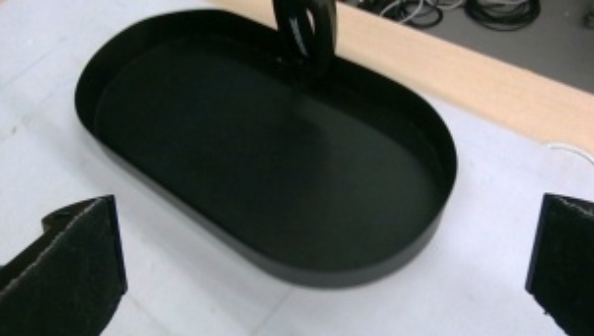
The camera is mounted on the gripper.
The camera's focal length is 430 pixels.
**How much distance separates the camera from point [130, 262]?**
approximately 26.8 cm

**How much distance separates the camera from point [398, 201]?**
approximately 27.5 cm

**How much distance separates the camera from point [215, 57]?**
approximately 37.2 cm

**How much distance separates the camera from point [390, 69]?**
approximately 37.4 cm

